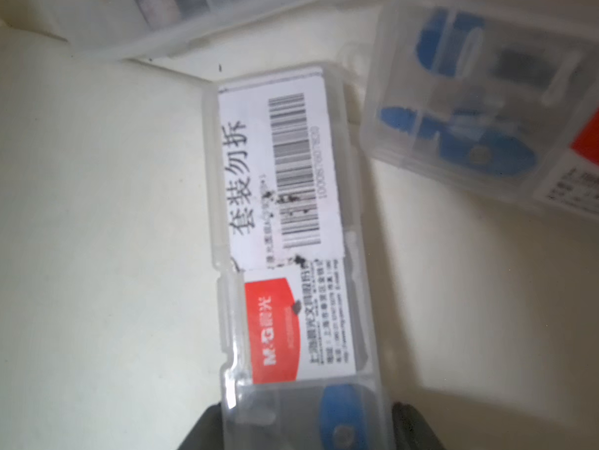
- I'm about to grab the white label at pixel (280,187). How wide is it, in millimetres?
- 29mm.
